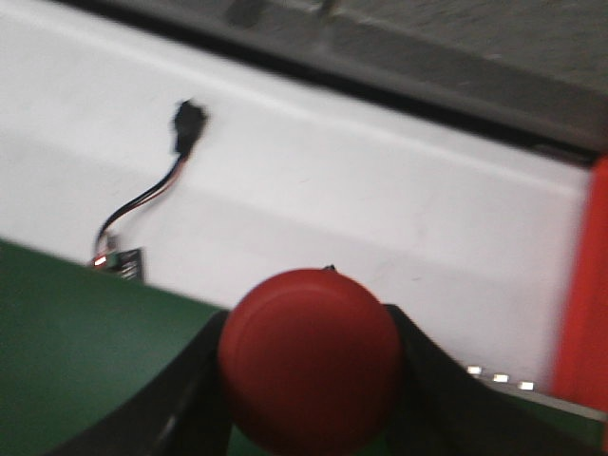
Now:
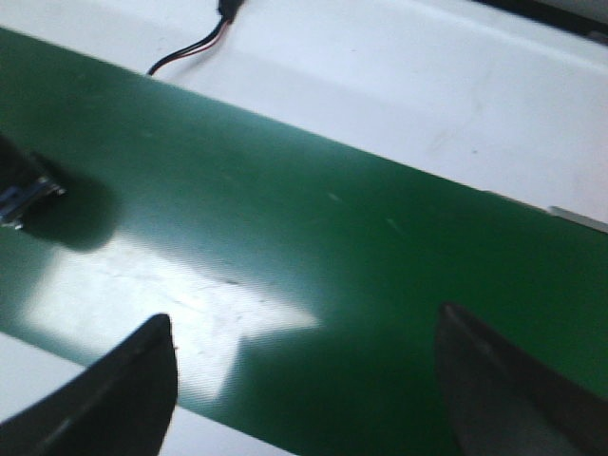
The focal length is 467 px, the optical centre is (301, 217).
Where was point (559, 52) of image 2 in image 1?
[502, 169]
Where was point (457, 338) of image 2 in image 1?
on the gripper
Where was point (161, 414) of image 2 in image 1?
on the gripper
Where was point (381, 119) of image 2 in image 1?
[331, 249]
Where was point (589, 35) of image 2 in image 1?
[535, 148]
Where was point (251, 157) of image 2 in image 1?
hidden
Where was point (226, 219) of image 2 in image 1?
hidden
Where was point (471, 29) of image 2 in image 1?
[416, 151]
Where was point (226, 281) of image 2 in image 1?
out of view
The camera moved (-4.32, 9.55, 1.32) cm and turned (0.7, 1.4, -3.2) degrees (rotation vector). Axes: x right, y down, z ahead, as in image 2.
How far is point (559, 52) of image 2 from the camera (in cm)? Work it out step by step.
Match in image 1: (502, 169)
Lens distortion: small
Without the rotation = (502, 169) rotated by (-0.7, -1.4, 3.2) degrees = (491, 186)
Parallax in y = 186 − 52 = 134 px
Pixels from centre = 186 − 217 = -31 px
Depth = (focal length × move down − pixels from centre × move ahead) / parallax = (467 × 9.55 − (-31) × 1.32) / 134 = (4459.85 − (-40.92)) / 134 = 4500.77 / 134 = 33.6 cm
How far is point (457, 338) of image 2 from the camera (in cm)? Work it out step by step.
Match in image 1: it moves with the camera, so can't triangulate
Depth ≈ 10.1 cm
